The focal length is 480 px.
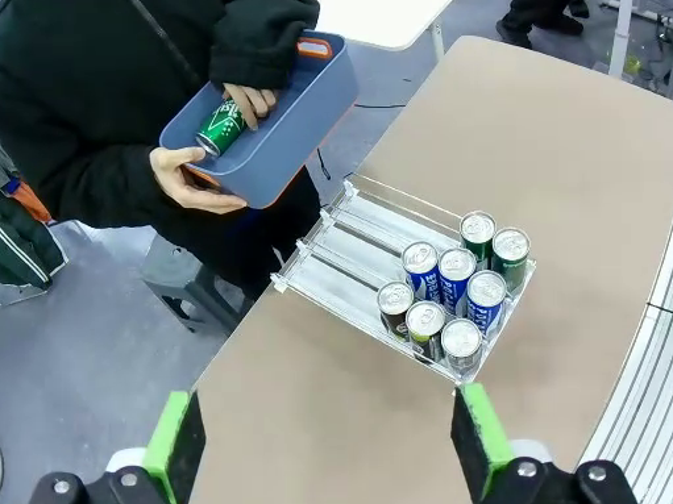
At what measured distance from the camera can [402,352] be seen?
2.370ft

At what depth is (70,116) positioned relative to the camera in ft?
2.037

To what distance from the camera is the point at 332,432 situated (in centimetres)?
69.4

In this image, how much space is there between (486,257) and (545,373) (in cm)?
20.1

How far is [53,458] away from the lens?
5.674ft

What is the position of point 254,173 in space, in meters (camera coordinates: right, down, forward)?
(-0.102, -0.099, 0.581)

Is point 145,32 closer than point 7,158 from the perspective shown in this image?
Yes

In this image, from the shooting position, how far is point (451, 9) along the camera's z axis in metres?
2.552

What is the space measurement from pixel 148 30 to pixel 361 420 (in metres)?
0.675

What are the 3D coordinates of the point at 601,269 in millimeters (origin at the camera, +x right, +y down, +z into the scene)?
(439, 29, 703)

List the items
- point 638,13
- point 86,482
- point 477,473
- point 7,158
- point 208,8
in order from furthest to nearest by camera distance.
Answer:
point 638,13 → point 7,158 → point 86,482 → point 208,8 → point 477,473

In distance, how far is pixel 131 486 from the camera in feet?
0.300

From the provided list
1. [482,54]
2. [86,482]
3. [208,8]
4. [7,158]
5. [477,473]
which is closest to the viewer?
[477,473]

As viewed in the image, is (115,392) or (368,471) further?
(115,392)

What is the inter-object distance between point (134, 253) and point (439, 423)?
192.5cm

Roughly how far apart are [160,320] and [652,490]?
1886mm

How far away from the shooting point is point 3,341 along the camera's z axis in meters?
2.150

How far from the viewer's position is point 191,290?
4.993ft

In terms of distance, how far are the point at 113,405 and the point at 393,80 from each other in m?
2.059

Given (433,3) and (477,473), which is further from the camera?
(433,3)

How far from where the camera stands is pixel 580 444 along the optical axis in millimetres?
587

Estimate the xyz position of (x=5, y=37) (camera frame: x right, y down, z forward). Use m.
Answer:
(-0.481, -0.312, 0.519)

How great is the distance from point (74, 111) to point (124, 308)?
1.606 m
